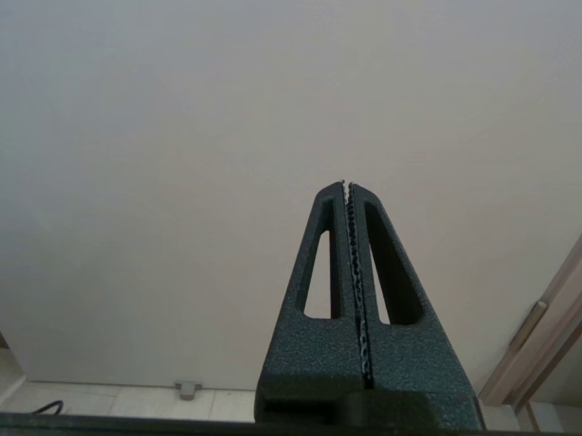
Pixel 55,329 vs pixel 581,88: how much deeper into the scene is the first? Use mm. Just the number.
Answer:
298
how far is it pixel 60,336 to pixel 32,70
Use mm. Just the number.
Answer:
492
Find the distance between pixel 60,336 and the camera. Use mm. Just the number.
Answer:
731
